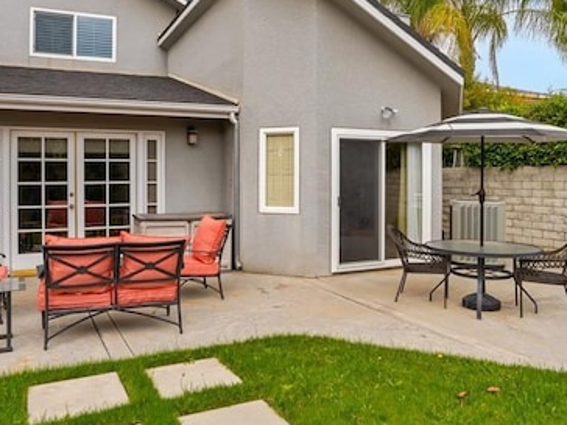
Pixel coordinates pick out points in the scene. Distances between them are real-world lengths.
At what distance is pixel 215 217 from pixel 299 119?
2.40 meters

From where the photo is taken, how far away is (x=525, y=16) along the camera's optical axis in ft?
57.8

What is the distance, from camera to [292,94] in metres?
8.81

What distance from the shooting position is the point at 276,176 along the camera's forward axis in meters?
9.12

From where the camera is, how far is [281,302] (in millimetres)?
7270

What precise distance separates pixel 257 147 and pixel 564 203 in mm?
6631

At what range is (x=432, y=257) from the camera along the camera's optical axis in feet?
24.7

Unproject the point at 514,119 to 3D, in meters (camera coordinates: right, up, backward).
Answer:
(3.14, 1.30, -6.77)

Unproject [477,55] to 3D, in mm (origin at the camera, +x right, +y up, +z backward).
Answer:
(6668, 5505, -16872)

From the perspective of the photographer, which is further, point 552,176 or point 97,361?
point 552,176

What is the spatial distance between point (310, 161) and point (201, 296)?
311 centimetres

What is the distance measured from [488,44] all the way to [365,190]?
37.3 feet

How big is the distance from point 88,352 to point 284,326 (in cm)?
234

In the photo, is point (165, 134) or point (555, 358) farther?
point (165, 134)

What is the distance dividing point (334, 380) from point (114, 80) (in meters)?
8.82

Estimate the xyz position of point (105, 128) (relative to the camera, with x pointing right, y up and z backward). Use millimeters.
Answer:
(-3633, 1716, -9364)

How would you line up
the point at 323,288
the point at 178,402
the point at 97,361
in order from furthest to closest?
the point at 323,288 → the point at 97,361 → the point at 178,402

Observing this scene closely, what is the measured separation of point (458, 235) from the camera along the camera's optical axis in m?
9.66

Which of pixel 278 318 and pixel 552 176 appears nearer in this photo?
pixel 278 318

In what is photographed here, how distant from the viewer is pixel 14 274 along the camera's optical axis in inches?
353

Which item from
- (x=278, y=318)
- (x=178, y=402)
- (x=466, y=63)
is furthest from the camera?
(x=466, y=63)

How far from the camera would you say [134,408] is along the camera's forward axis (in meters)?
3.94

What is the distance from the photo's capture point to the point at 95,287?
18.2ft
